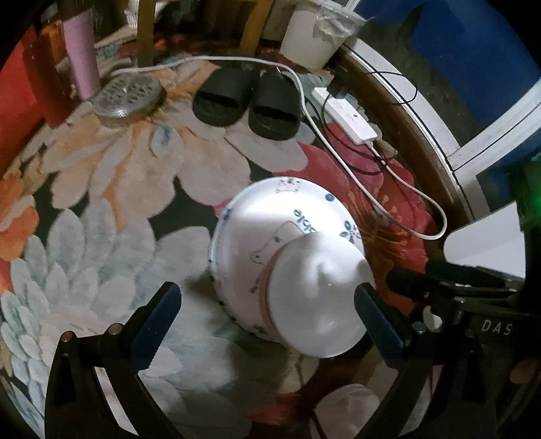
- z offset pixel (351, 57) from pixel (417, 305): 17.4 centimeters
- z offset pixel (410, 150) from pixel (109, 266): 25.7 centimeters
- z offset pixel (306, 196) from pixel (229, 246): 4.9 centimeters
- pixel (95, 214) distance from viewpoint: 21.1 centimeters
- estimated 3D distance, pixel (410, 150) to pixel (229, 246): 54.9 centimeters
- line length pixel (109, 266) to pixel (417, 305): 51.9 centimeters
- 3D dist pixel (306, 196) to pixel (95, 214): 28.8 centimeters
